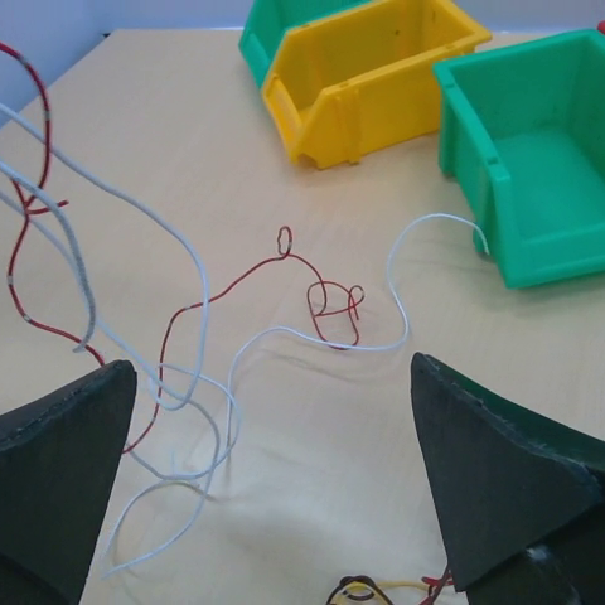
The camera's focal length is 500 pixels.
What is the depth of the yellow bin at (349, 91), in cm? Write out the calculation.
Actual size ≈ 19.3 cm
Opposite edges: (271, 114), (491, 37)
Size in pixels = sqrt((491 - 271)^2 + (114 - 37)^2) = 233 px
Distance from the camera = focal length * actual size / size in pixels = 500 * 19.3 / 233 = 41.4 cm
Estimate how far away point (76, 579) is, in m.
0.108
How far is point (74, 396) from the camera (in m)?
0.110
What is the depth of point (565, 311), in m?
0.315
